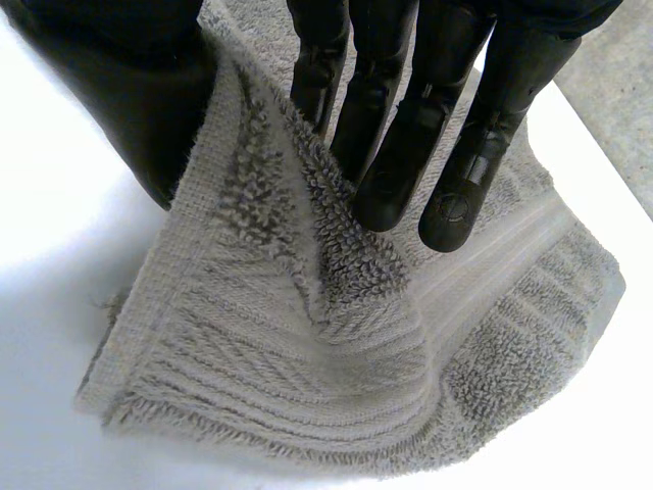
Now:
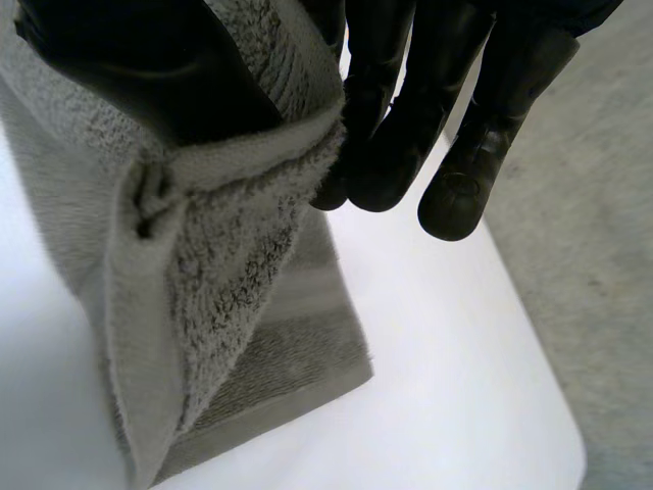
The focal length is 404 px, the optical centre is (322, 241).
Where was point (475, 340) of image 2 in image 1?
out of view
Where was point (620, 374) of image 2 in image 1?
out of view
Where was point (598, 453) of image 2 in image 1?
out of view
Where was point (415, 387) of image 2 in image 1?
out of view
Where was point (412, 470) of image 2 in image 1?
out of view
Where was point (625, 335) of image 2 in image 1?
out of view
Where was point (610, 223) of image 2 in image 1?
out of view
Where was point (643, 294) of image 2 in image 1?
out of view
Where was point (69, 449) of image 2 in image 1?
out of view
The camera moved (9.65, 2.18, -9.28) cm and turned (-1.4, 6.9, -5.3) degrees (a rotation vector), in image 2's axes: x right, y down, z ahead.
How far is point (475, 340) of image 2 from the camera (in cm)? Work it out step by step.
In image 1: out of view, so can't triangulate
Depth by eye ~ 49.7 cm
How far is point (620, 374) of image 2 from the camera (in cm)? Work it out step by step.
In image 1: out of view, so can't triangulate
Depth by eye ~ 56.5 cm
